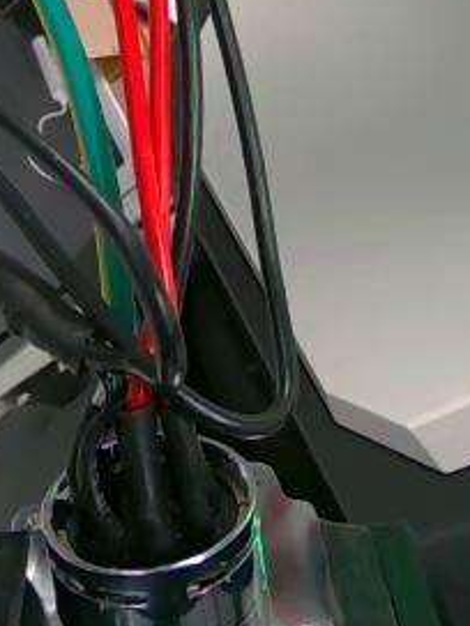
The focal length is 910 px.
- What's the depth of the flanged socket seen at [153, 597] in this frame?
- 10.1 cm
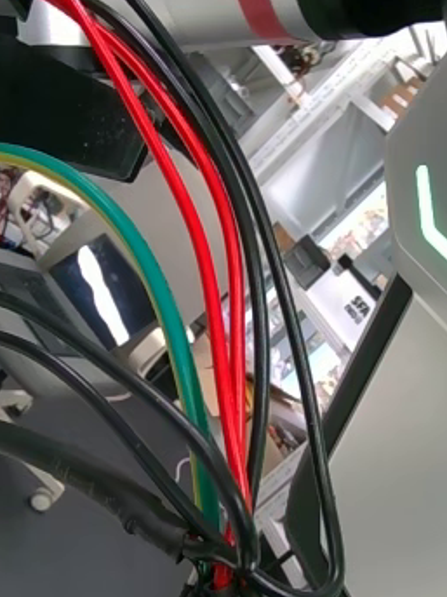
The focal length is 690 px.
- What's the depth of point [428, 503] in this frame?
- 18.9 cm
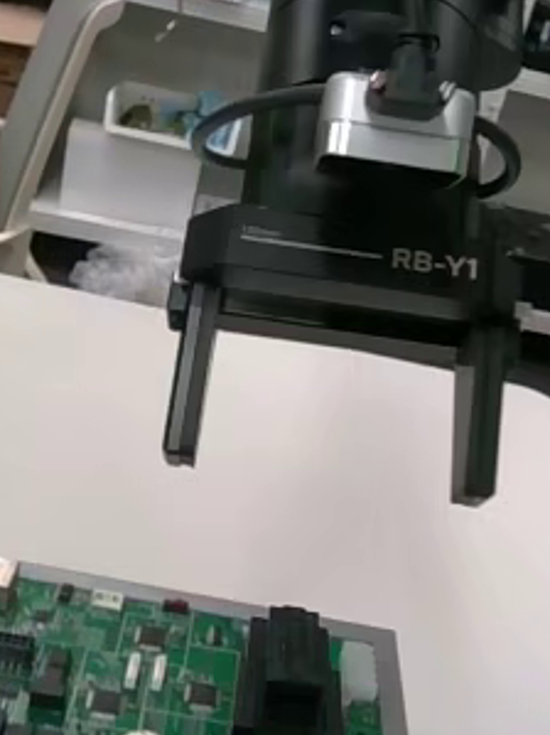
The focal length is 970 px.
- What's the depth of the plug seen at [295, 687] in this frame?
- 11.6 cm
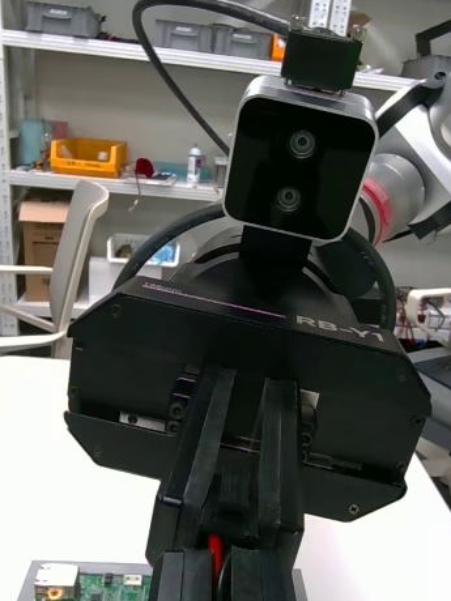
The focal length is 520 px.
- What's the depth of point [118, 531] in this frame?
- 56.1 cm
